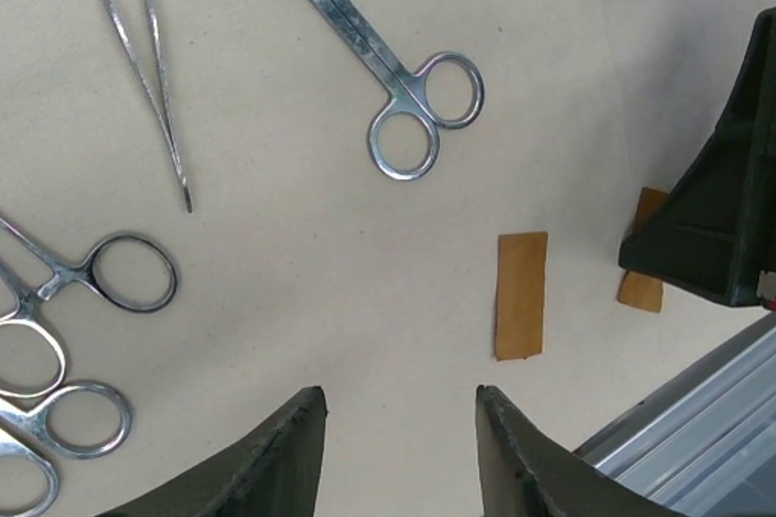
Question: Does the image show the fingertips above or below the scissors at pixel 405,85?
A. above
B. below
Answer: B

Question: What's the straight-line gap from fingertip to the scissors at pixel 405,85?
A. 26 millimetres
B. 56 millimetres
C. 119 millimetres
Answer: C

